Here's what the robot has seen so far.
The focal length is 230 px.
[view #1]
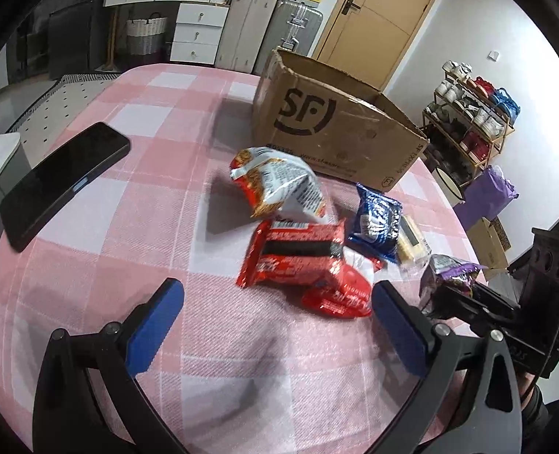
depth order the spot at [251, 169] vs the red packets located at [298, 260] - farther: The spot at [251, 169]
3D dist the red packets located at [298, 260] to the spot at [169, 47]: 189.1 cm
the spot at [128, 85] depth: 26.5 cm
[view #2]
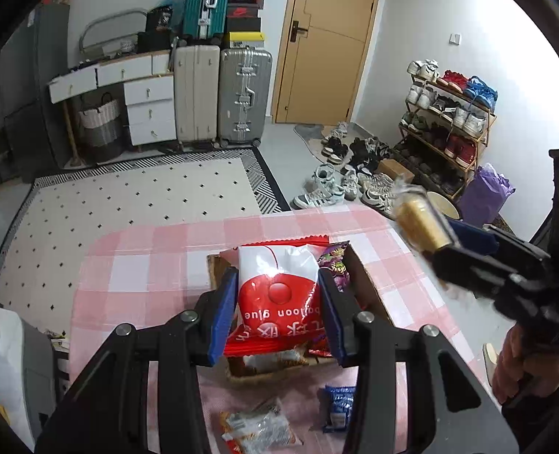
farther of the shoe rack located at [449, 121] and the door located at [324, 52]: The door
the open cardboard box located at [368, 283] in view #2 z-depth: 27.1 cm
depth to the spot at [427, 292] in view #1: 14.9 cm
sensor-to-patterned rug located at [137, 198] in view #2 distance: 108.2 cm
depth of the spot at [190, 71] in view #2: 110.2 cm
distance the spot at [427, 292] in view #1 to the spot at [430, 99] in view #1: 231.7 cm
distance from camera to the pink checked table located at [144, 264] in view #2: 35.0 cm
